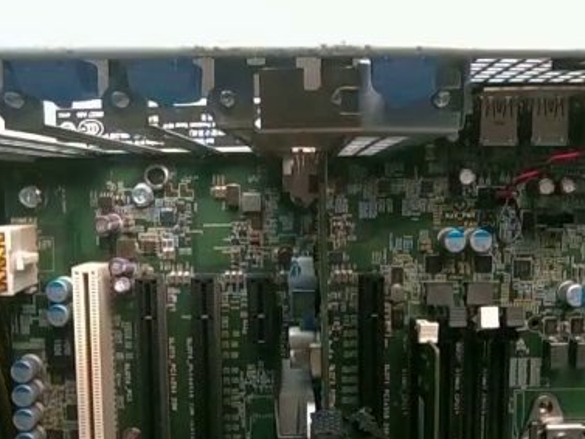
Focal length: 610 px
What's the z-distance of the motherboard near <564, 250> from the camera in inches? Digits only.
8.9
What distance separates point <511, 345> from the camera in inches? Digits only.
8.9
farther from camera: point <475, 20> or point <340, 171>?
point <340, 171>
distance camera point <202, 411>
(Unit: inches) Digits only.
9.1
